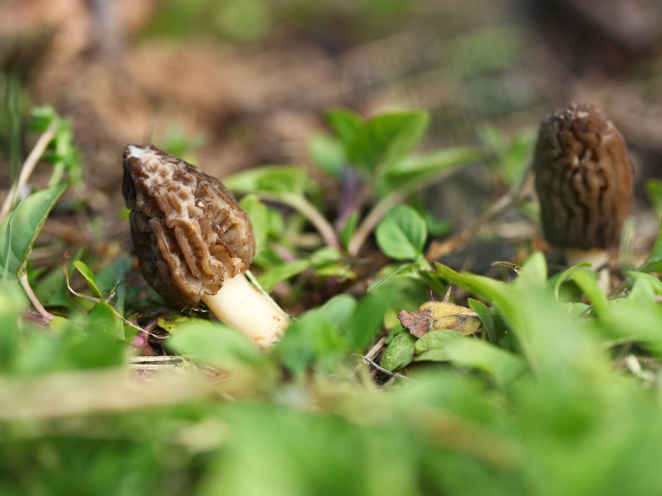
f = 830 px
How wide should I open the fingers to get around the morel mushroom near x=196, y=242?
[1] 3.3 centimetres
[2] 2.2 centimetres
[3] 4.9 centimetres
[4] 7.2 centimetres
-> 2
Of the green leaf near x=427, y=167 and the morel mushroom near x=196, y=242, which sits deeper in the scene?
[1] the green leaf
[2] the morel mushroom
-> 1
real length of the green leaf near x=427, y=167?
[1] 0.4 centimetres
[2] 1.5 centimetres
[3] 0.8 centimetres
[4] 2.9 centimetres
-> 4
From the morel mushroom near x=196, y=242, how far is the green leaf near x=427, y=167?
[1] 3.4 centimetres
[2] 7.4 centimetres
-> 2
